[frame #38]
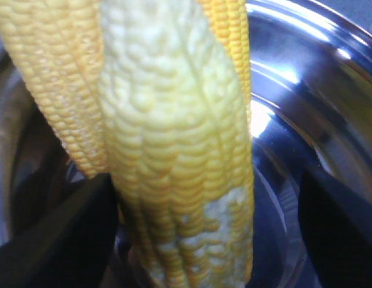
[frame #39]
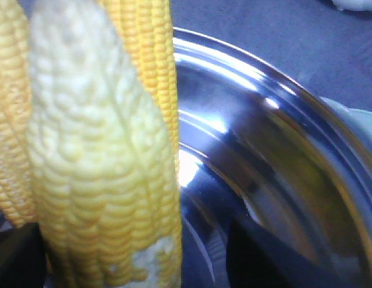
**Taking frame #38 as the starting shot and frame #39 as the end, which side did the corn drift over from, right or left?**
Right.

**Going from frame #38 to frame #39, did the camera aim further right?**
Yes.

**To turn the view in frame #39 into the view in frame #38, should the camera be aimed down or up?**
Down.

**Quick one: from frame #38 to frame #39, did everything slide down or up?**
Down.

